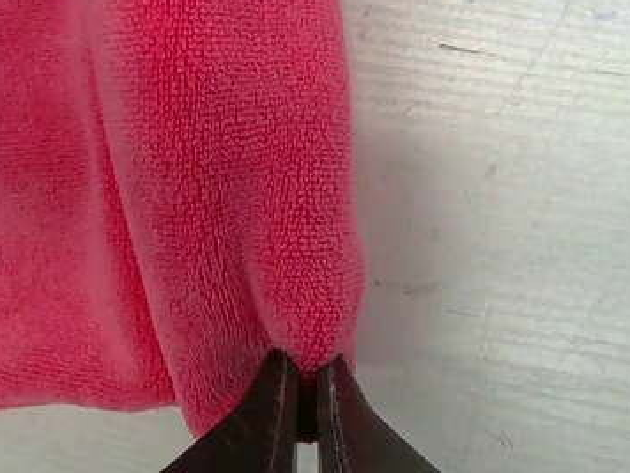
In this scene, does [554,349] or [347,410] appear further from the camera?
[554,349]

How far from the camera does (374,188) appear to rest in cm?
17.3

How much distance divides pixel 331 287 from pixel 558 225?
0.223ft

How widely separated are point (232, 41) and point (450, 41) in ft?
0.191

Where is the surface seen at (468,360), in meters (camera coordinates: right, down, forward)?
(0.039, 0.032, 0.176)

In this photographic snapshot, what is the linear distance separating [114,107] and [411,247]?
7.8 centimetres

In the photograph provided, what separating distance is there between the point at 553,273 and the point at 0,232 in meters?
0.136

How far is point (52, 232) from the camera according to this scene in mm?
169

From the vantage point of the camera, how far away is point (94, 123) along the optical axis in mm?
161

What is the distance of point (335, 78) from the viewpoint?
14.0 centimetres

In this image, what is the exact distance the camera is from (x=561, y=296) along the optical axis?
0.171m

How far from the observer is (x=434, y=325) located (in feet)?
0.577

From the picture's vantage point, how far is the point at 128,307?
0.528ft

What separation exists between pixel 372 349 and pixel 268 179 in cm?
6.4

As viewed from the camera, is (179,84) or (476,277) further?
(476,277)

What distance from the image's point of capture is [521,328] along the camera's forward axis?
0.174 m

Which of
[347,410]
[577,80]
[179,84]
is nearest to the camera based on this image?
[347,410]

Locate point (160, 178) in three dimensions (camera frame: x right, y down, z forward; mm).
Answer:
(-30, -11, 138)

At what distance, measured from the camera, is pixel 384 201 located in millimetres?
173

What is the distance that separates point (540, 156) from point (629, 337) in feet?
0.165

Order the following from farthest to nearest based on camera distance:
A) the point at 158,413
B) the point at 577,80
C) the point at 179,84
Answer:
1. the point at 158,413
2. the point at 577,80
3. the point at 179,84

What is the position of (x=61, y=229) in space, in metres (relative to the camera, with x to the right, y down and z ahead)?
(-0.061, -0.002, 0.169)

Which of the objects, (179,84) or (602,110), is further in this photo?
(602,110)
